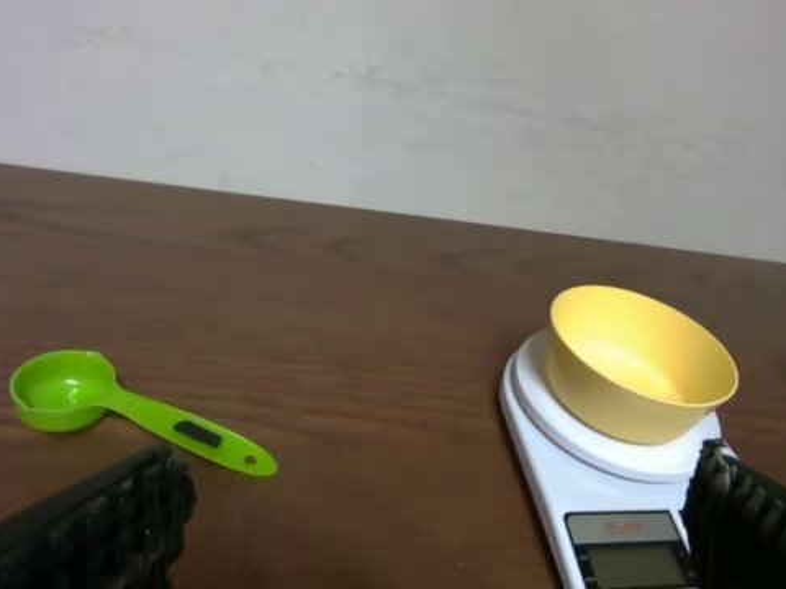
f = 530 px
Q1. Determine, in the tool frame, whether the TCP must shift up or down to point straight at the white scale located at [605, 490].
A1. down

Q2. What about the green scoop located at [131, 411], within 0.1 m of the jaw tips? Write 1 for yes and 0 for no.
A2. 0

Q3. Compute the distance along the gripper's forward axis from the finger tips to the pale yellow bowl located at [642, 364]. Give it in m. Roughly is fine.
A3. approx. 0.25 m

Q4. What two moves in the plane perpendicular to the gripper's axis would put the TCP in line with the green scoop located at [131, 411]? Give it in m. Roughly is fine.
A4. left by 0.17 m, then down by 0.11 m

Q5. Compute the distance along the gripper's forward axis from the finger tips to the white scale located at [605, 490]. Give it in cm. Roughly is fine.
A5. approx. 15 cm

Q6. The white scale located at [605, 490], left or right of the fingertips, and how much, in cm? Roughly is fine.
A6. right by 9 cm

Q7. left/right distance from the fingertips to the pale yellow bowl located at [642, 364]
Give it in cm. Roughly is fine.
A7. right by 14 cm

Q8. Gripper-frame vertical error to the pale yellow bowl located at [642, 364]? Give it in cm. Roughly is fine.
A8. down by 14 cm

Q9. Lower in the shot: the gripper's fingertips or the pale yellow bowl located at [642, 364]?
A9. the gripper's fingertips

